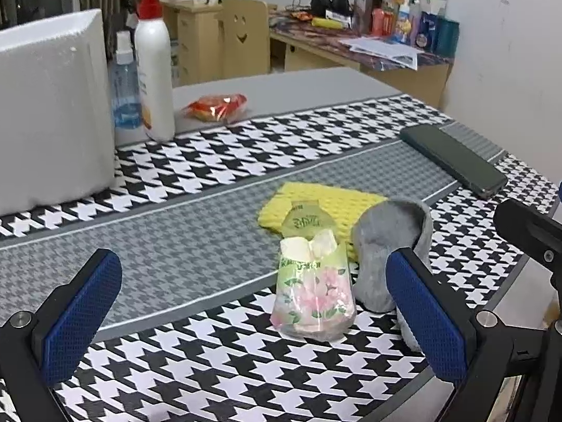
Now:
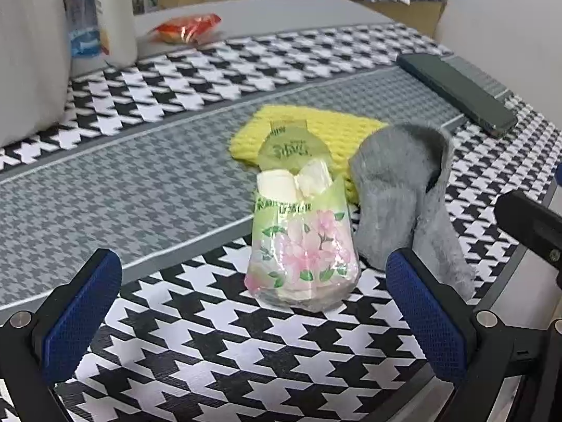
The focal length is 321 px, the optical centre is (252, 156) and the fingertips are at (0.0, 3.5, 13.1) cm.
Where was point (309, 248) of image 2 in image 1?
[318, 294]
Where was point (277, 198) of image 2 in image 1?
[296, 258]
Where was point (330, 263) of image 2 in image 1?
[334, 304]
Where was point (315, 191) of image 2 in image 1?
[324, 253]
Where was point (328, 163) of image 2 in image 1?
[334, 232]
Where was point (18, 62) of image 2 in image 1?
[81, 137]
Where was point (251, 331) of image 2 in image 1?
[274, 355]
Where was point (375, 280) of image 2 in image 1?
[369, 319]
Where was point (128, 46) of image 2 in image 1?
[167, 123]
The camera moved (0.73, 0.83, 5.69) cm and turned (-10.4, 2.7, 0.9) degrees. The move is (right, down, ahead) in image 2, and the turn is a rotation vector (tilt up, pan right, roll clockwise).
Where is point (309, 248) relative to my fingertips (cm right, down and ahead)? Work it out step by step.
In image 1: (318, 294)
Lens distortion: too large to triangulate
Depth ≈ 13.9 cm
Right of the camera = (x − centre x) × depth ÷ focal length = (309 − 252) × 13.9 ÷ 321 = 2.5 cm
Down from the camera = (y − centre y) × depth ÷ focal length = (248 − 156) × 13.9 ÷ 321 = 4.0 cm
From the fingertips = (right, down, depth) − fingertips = (2.5, 4.0, 13.9) − (0.0, 3.5, 13.1) = (2.5, 0.5, 0.8) cm
Would the fingertips close on that exact spot? maybe
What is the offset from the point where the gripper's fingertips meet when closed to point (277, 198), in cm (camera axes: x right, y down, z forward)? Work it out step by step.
In image 1: (296, 258)
Lens distortion: small
Without the rotation = (296, 258) rotated by (10.4, -2.7, -0.9) degrees = (280, 196)
Parallax in x = 280 − 277 = 3 px, too small to triangulate
Depth ≈ 15.6 cm
Right of the camera = (x − centre x) × depth ÷ focal length = (277 − 252) × 15.6 ÷ 321 = 1.2 cm
Down from the camera = (y − centre y) × depth ÷ focal length = (198 − 156) × 15.6 ÷ 321 = 2.0 cm
From the fingertips = (right, down, depth) − fingertips = (1.2, 2.0, 15.6) − (0.0, 3.5, 13.1) = (1.2, -1.5, 2.5) cm
Would the fingertips close on that exact spot? no
